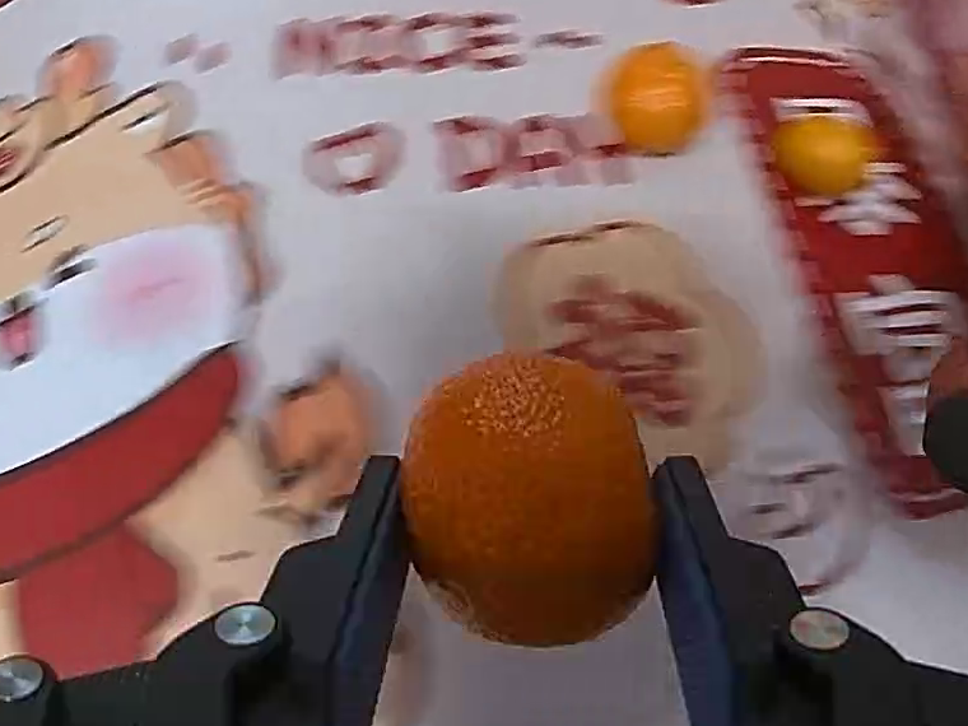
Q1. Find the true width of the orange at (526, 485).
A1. It's about 33 millimetres across.

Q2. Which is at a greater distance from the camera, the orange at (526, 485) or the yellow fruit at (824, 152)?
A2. The yellow fruit, I'd say.

